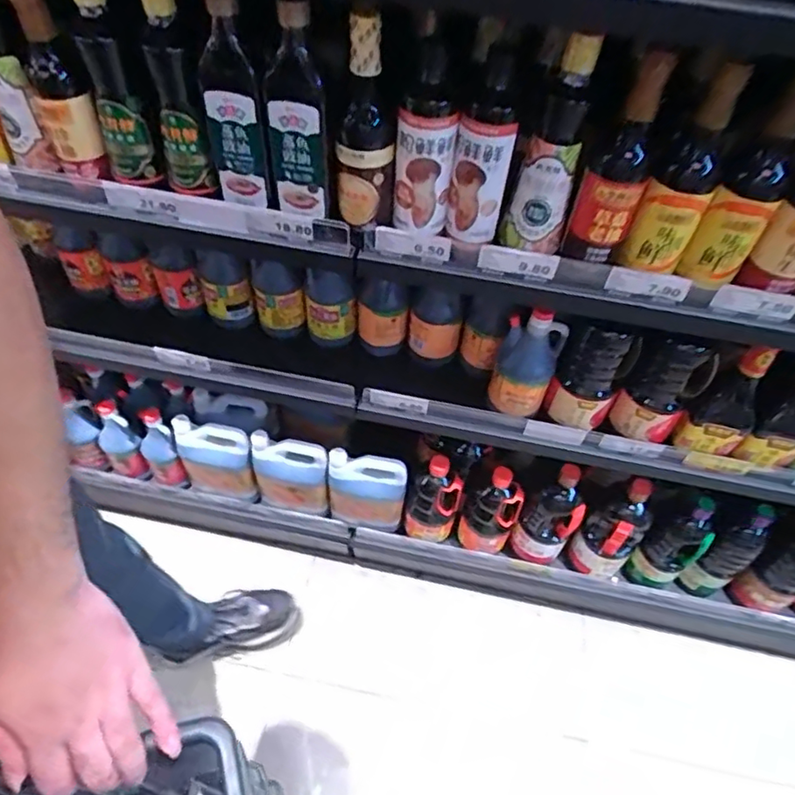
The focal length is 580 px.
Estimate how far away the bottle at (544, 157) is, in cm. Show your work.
Edges: (575, 31), (524, 251)
True span: about 23.4 cm
Span in pixels = sqrt((575 - 524)^2 + (251 - 31)^2) = 226 px
Depth = focal length * true span / span in pixels = 580 * 23.4 / 226 = 60.1 cm
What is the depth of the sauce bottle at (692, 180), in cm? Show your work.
Edges: (744, 64), (639, 271)
True span: about 23.9 cm
Span in pixels = sqrt((744 - 639)^2 + (271 - 64)^2) = 232 px
Depth = focal length * true span / span in pixels = 580 * 23.9 / 232 = 59.8 cm
